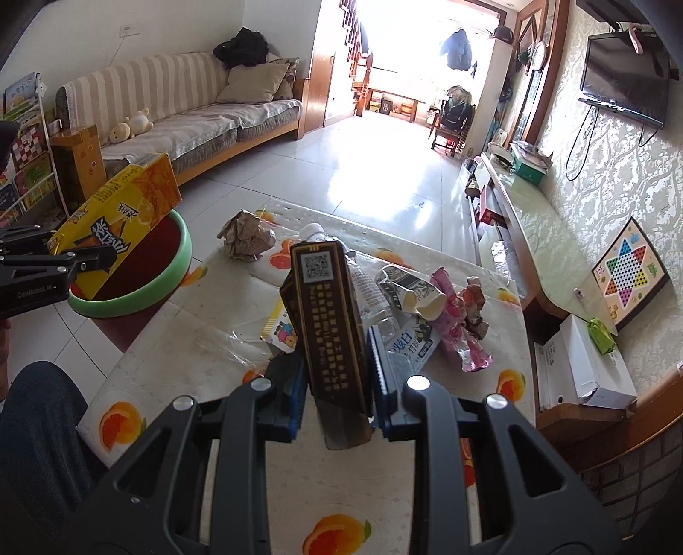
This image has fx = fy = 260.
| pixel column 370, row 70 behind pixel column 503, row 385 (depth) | 9ft |
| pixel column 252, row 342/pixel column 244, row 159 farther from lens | pixel column 244, row 159 |
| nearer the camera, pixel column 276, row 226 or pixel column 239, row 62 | pixel column 276, row 226 |
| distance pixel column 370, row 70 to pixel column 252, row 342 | 13ft |
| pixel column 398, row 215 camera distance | 5ft |
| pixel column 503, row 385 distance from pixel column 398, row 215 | 4ft |
